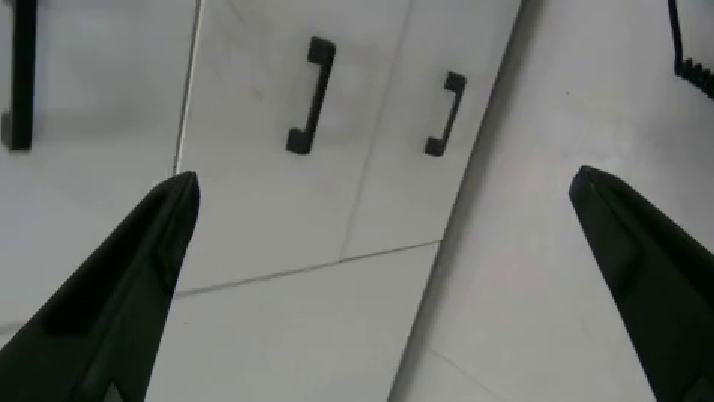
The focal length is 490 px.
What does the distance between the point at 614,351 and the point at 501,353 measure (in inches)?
6.51

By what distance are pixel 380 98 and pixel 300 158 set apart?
0.104 m

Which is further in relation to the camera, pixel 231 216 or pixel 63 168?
pixel 231 216

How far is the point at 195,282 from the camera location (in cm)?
41.9

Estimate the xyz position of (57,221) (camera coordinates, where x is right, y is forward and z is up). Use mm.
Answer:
(-201, 332, -14)

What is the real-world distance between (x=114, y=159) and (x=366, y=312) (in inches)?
13.68

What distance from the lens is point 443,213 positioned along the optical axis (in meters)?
0.623

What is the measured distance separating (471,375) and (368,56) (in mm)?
579

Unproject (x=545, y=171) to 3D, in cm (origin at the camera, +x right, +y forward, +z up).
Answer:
(27.5, 72.3, 4.2)

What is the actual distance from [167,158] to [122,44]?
0.084 m

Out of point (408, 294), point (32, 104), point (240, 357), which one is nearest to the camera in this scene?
point (32, 104)

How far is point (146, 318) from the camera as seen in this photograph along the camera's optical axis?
0.309 ft

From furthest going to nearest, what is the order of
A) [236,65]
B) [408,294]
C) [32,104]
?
[408,294] → [236,65] → [32,104]

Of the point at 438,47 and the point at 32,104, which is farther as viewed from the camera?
the point at 438,47

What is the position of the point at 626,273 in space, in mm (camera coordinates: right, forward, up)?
(58, 106, -16)

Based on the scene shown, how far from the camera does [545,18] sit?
2.035ft

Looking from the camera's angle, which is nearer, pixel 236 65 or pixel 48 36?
pixel 48 36

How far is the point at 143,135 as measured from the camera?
0.351 metres

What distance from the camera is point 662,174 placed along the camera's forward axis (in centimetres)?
61.9

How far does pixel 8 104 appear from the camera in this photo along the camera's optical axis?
0.293 metres

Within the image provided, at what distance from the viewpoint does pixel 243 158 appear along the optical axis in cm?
40.9

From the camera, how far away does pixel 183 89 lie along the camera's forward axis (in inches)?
14.10

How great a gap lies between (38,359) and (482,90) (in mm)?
578
